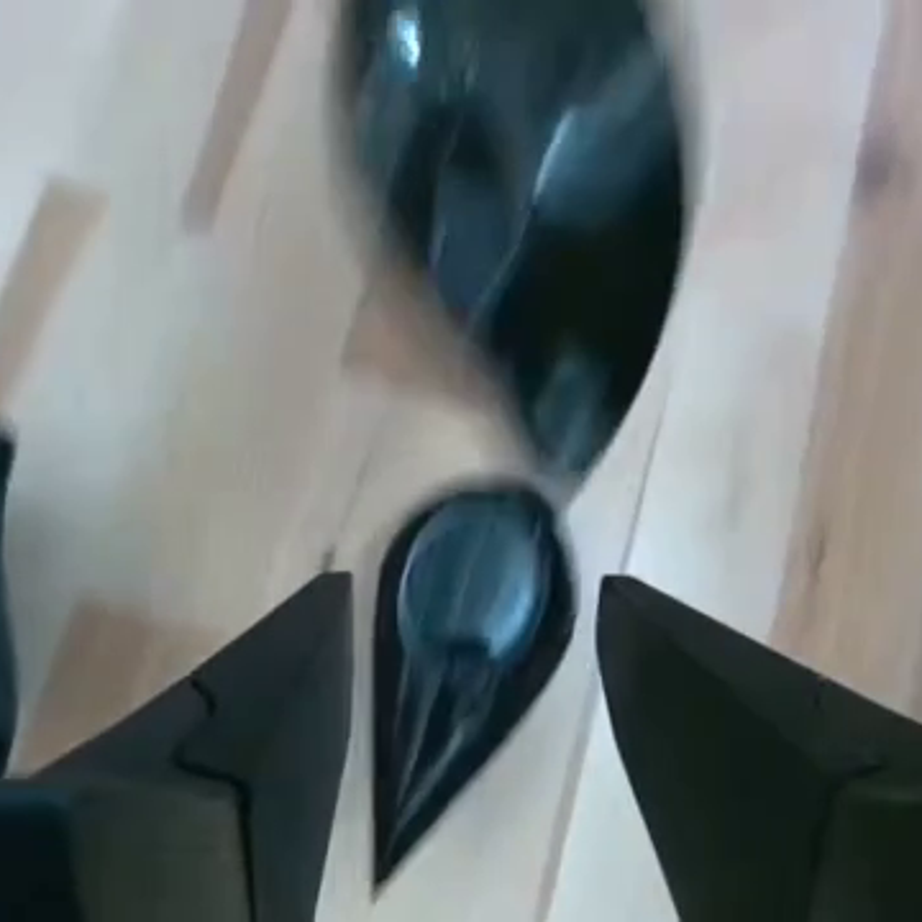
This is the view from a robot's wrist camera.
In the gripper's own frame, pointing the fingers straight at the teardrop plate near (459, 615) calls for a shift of 0.003 m right and 0.051 m down.
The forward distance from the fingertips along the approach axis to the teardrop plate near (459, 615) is 0.082 m.
